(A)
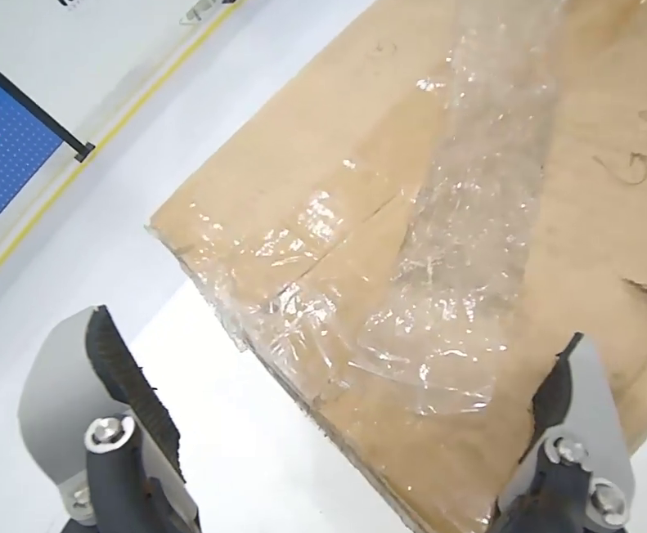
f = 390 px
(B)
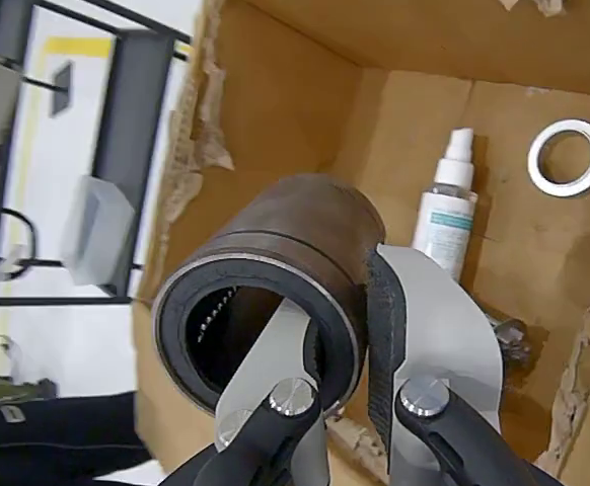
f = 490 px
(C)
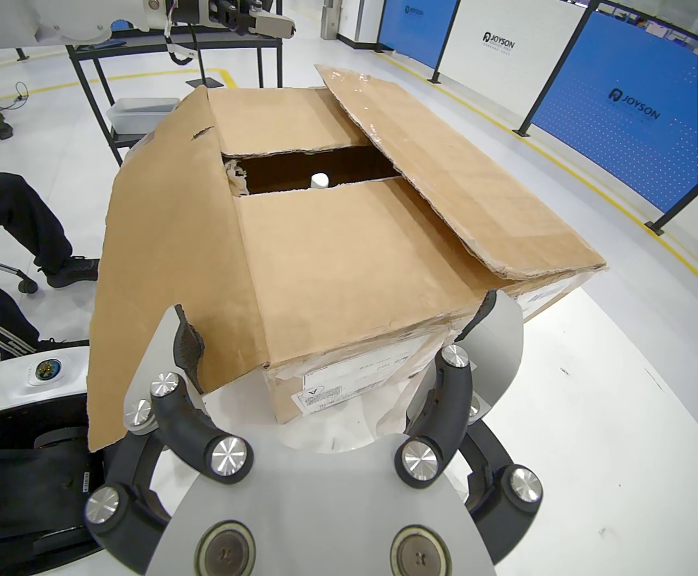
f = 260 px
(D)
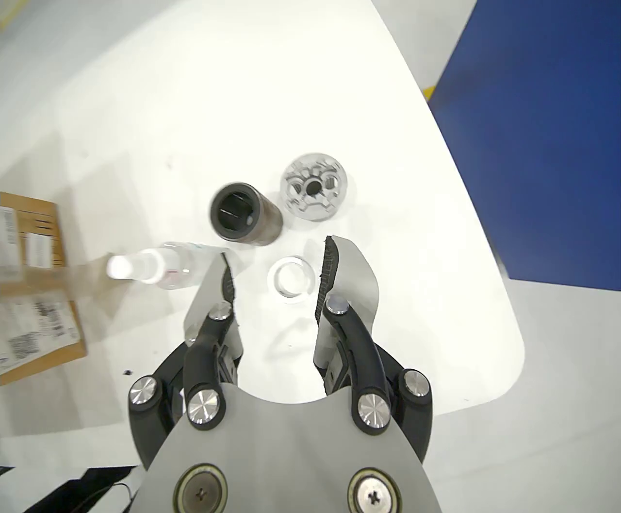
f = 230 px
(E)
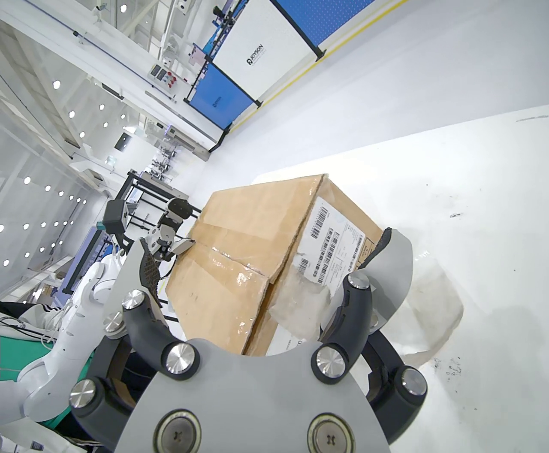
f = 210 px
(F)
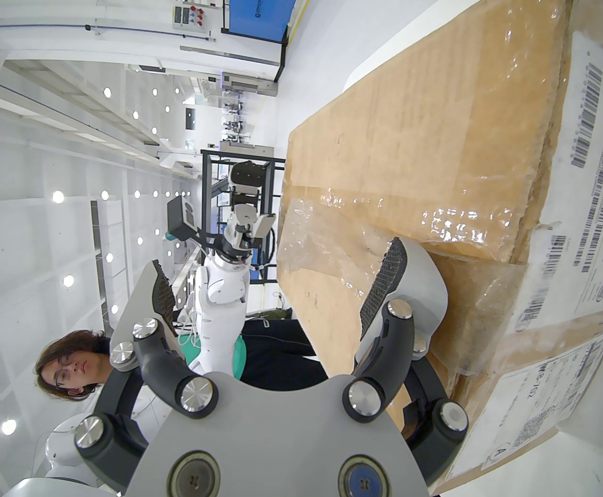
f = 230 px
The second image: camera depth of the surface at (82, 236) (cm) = 151
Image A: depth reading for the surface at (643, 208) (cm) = 16
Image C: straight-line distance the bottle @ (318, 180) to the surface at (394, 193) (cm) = 7
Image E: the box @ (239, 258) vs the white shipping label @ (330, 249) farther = box
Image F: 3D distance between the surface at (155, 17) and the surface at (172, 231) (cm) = 470
